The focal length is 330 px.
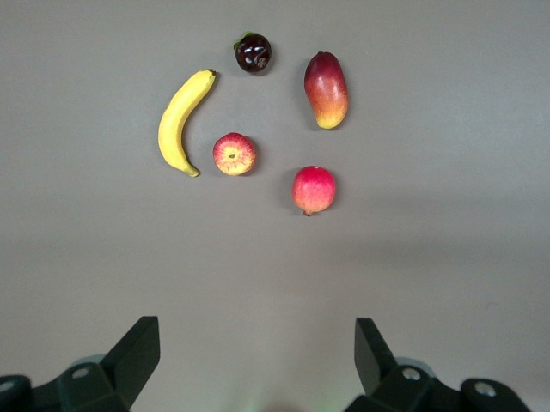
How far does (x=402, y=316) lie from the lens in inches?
25.35

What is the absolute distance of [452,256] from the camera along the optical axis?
0.62 meters

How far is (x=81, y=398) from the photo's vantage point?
0.09 m

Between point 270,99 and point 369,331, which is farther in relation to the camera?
point 270,99

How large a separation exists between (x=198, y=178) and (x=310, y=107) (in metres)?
0.24

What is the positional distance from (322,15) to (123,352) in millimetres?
604

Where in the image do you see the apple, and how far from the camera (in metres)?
(234, 154), 0.559 metres

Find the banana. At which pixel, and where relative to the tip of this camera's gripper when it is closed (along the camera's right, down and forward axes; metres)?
[183, 120], offset (-0.157, -0.221, 0.426)

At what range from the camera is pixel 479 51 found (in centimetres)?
55.5

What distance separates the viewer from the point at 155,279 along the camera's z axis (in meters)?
0.68

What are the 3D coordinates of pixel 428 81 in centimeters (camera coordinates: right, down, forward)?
(25.9, -22.2, 56.9)

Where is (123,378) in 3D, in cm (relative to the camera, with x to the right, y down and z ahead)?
(-5.5, 6.0, 11.7)

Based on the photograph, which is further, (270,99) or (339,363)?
(339,363)

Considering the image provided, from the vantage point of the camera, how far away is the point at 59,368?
0.73 m

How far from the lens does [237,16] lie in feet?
1.90

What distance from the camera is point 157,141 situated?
62.7 centimetres

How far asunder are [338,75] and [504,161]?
33.2cm

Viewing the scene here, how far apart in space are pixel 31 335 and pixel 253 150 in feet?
2.10
